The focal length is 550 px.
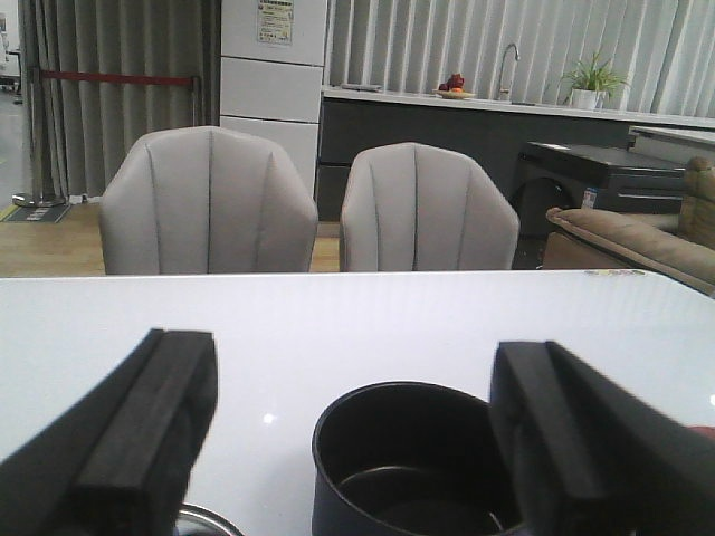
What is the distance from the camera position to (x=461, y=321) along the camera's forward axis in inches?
32.19

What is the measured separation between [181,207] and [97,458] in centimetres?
127.3

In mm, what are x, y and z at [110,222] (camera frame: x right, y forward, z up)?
(-522, 1160, 43)

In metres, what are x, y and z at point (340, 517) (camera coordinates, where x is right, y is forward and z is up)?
(-0.012, 0.352, -0.175)

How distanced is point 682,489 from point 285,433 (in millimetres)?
503

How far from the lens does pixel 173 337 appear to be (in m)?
0.099

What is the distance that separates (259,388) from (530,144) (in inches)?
82.46

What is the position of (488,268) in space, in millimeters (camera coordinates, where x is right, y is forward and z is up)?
(338, 1419, -66)

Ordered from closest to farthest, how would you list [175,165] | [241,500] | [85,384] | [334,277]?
1. [241,500]
2. [85,384]
3. [334,277]
4. [175,165]

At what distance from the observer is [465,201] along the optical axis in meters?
1.436

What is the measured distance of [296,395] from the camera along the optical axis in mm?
595

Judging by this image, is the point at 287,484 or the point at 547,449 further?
the point at 287,484

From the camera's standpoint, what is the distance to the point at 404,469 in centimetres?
48.8

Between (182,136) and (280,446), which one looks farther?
(182,136)

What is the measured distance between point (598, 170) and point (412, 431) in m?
1.786

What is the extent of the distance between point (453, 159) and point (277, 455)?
1106 millimetres

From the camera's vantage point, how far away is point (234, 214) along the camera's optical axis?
1326mm

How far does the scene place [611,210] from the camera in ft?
6.553

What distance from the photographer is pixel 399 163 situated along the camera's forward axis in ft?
4.703

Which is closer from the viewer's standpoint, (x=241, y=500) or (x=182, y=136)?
(x=241, y=500)

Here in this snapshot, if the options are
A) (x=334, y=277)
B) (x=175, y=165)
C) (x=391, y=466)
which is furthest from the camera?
(x=175, y=165)

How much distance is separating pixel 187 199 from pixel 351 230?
0.392 meters

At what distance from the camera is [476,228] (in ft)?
4.665
